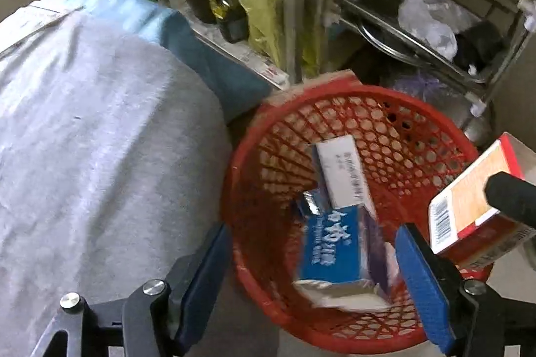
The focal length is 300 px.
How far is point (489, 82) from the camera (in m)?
0.400
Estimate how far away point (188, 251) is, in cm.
16.5
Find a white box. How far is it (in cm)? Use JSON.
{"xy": [342, 172], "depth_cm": 31.9}
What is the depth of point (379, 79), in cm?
70.6
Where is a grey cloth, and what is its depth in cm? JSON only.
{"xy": [66, 157], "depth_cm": 19.0}
